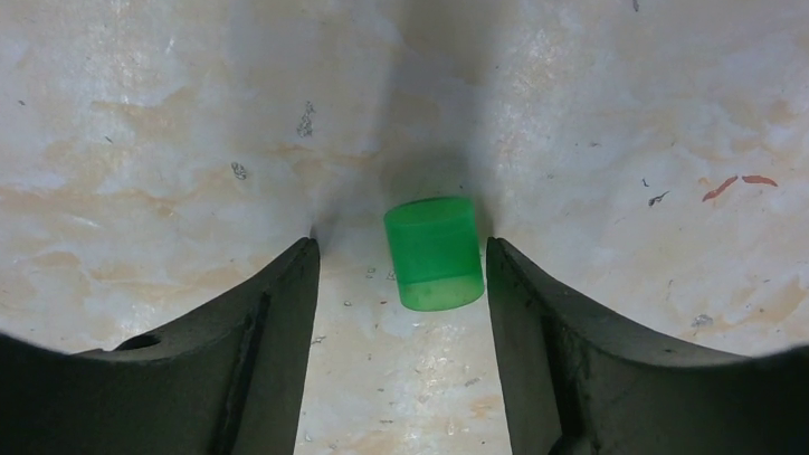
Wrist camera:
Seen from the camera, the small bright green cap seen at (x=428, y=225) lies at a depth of 13.8 centimetres.
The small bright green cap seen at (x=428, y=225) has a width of 2.5 centimetres.
